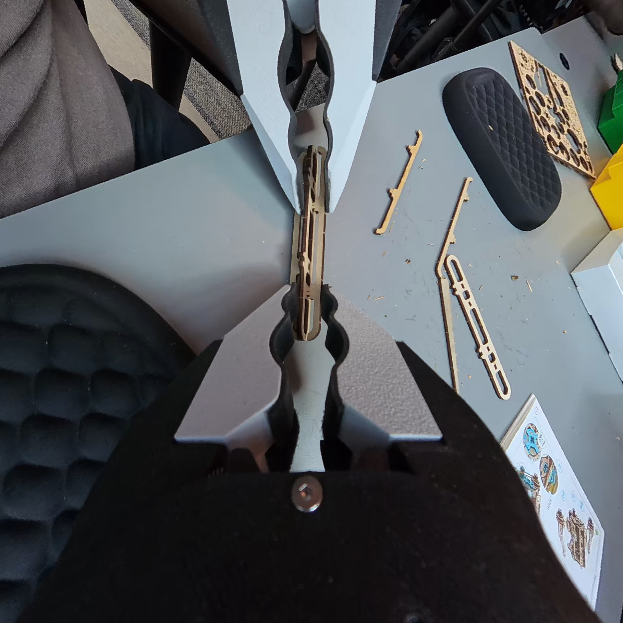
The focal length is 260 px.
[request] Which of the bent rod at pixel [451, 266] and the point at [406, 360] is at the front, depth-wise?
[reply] The point at [406, 360]
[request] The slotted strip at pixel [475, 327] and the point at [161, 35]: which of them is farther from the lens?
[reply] The point at [161, 35]
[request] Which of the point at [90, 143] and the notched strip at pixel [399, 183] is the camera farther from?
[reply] The notched strip at pixel [399, 183]
